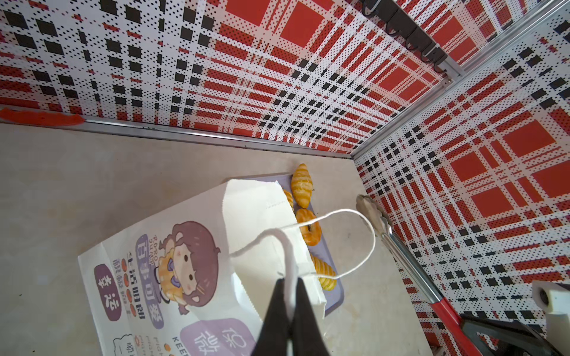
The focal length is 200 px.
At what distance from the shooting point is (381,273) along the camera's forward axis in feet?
2.28

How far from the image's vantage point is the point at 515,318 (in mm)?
554

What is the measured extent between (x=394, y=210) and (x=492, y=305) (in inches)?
14.57

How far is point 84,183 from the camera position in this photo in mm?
387

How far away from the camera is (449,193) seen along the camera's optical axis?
68.1cm

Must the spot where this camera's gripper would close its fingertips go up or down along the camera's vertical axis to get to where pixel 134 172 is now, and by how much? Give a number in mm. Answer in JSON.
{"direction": "up", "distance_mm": 57}

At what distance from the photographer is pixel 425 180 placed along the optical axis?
0.74m

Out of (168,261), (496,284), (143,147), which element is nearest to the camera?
(168,261)

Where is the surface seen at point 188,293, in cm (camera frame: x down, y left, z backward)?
(9.5, 8.7, -17.2)

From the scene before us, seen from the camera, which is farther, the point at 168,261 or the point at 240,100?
the point at 240,100

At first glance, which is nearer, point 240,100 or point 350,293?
point 240,100

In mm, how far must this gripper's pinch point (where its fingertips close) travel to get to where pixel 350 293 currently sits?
597

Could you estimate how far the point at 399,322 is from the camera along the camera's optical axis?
0.64 meters

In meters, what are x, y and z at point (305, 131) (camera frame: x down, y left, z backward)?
(-0.157, -0.063, -0.759)

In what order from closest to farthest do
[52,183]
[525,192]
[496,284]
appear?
1. [52,183]
2. [525,192]
3. [496,284]

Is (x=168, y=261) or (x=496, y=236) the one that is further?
(x=496, y=236)

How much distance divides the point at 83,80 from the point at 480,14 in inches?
35.60

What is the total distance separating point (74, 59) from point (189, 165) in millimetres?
265

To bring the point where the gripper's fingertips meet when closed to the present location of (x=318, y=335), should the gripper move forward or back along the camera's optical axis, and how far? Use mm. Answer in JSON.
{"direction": "back", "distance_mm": 32}

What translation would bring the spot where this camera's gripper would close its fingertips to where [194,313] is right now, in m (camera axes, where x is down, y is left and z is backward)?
(0.059, 0.081, -0.077)

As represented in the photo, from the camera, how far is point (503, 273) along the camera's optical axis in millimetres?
573

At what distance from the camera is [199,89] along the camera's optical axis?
19.37 inches

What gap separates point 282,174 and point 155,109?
38.3cm

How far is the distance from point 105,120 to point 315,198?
0.60 m

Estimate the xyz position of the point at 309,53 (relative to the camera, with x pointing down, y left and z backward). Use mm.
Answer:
(-271, -49, -476)

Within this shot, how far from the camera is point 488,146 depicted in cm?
60.4

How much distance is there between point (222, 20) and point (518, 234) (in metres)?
0.88
